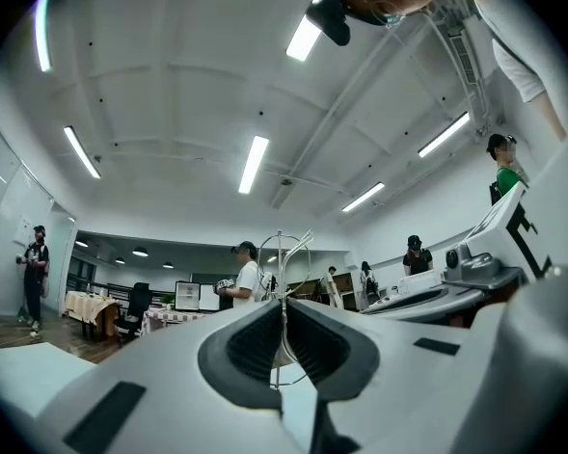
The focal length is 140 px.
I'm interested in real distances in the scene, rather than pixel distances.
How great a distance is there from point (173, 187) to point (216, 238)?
1819mm

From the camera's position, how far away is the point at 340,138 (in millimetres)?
2438

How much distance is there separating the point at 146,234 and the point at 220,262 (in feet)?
11.06

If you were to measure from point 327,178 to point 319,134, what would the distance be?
1216 millimetres

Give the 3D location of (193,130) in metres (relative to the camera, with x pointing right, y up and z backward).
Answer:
(-1.669, 1.809, -2.160)

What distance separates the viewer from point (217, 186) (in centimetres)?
356.5

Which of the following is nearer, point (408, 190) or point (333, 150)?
point (333, 150)

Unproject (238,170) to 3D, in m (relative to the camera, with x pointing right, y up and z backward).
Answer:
(-1.037, 1.318, -3.154)

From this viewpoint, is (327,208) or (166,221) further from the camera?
(327,208)

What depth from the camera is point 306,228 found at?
4520mm

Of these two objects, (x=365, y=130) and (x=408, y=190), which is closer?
(x=365, y=130)

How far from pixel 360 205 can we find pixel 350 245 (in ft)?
5.00

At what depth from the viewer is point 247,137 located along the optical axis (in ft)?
8.06

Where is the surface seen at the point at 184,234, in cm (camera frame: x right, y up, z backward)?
(-227.0, -16.9, -294.0)

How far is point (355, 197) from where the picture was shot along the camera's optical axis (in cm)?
394.2

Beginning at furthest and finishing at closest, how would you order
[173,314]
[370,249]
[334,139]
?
[370,249] → [334,139] → [173,314]

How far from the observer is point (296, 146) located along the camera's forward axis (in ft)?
8.86

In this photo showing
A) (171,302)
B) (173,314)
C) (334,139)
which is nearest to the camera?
(173,314)

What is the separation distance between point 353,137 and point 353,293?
4.88 meters

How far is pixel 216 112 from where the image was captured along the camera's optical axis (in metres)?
1.95

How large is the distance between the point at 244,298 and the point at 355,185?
370.5 centimetres

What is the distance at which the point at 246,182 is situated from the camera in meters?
2.38

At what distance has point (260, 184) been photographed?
3586mm
